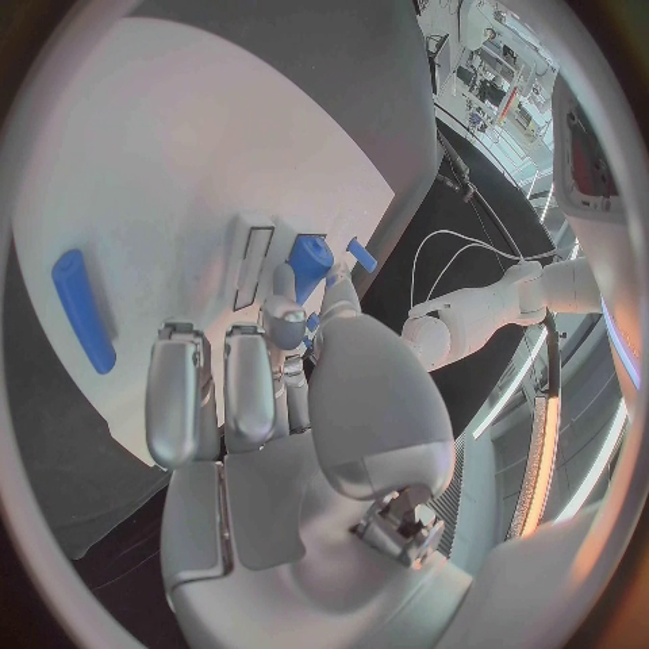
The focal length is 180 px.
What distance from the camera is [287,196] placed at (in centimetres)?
11.0

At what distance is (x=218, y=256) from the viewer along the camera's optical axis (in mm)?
97

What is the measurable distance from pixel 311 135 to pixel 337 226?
97 millimetres

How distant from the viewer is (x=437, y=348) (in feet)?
0.96

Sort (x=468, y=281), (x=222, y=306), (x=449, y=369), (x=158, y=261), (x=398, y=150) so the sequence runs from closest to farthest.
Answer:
(x=158, y=261)
(x=222, y=306)
(x=398, y=150)
(x=468, y=281)
(x=449, y=369)

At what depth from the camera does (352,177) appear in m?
0.15

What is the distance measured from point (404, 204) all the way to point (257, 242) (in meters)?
0.39

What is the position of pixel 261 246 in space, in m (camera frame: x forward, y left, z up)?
(0.108, 0.035, 0.039)

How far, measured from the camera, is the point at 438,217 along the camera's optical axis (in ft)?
1.82

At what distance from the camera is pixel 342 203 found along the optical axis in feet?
0.54

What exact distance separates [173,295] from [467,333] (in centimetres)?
42.5

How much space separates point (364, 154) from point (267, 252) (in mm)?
120

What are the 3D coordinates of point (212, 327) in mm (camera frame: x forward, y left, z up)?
(131, 83, -2)

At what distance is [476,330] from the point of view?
11.03 inches

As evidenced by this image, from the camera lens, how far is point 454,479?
3.897 ft

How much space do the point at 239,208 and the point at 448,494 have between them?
6.514 ft

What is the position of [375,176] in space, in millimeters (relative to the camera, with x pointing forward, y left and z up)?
(179, -66, 137)

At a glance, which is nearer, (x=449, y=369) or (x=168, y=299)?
(x=168, y=299)

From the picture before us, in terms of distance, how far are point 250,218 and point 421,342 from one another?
0.32 metres

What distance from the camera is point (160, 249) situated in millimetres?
65

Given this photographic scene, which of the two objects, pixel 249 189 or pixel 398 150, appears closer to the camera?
pixel 249 189

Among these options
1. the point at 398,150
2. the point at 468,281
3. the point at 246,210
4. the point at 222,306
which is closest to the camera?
the point at 246,210

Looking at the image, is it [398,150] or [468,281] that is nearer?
[398,150]
